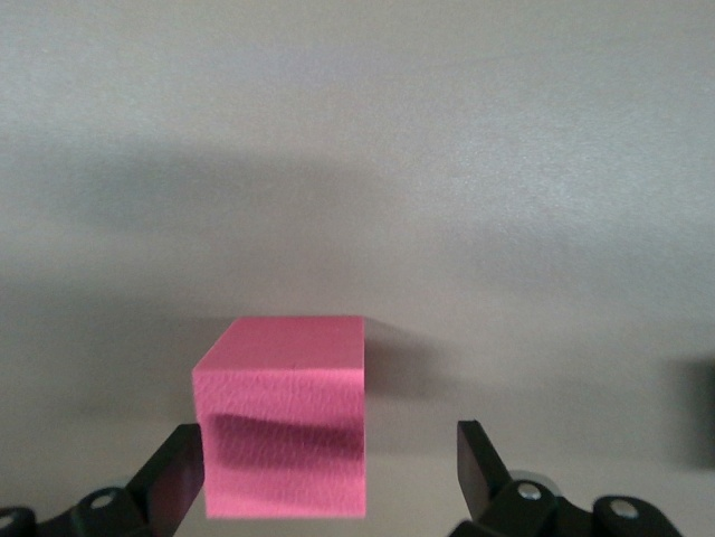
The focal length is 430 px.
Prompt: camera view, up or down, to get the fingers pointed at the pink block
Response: Up

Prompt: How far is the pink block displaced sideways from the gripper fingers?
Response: 1.7 cm to the left

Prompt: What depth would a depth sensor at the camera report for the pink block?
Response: 14.7 cm

